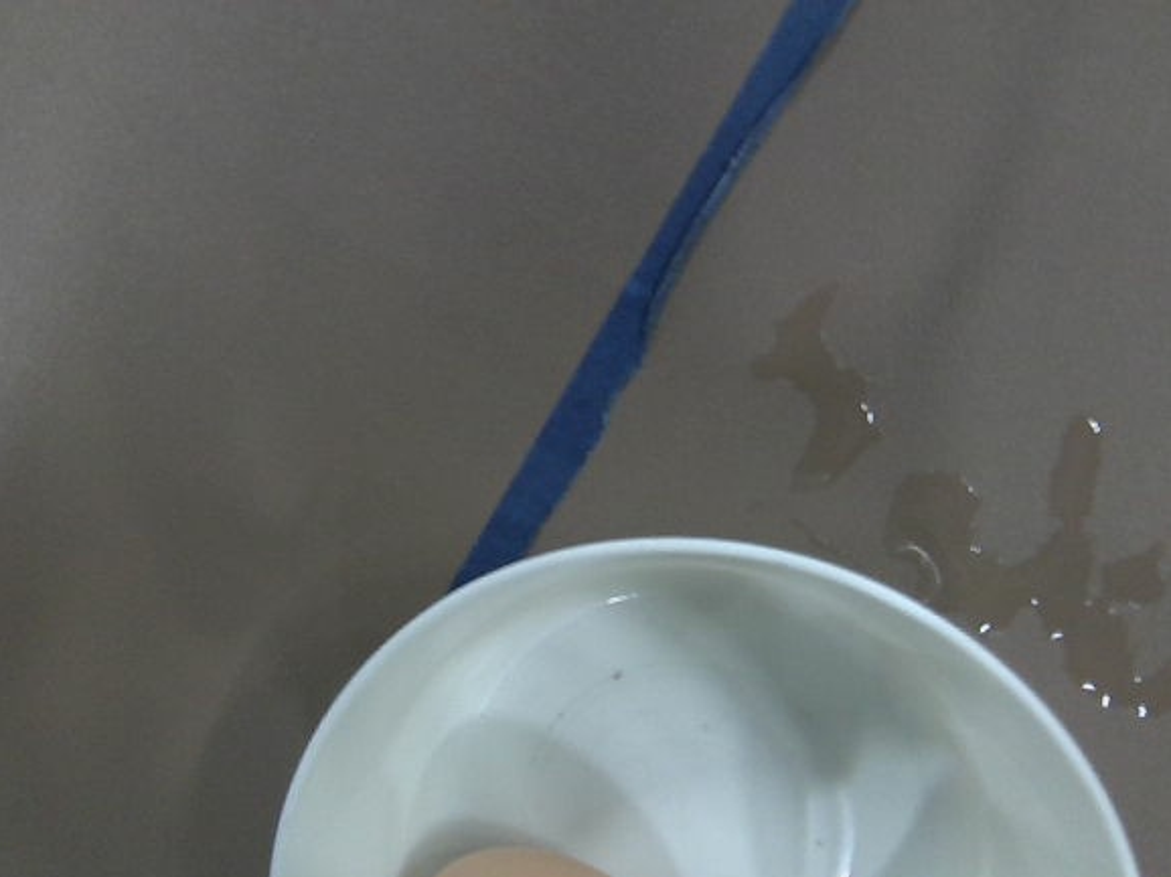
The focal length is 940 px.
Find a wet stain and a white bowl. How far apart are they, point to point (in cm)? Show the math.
Wet stain: pixel (799, 359), depth ≈ 16.4 cm
White bowl: pixel (740, 728), depth ≈ 17.1 cm
Offset in the image plane ≈ 6.6 cm
Depth offset = 17.1 - 16.4 = 0.7 cm
Straight-line distance = √(offset in the image plane² + depth offset²) = √(6.6² + 0.7²) = 6.6 cm
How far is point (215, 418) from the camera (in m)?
0.184
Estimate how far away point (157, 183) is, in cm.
18.1
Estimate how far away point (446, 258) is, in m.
0.173
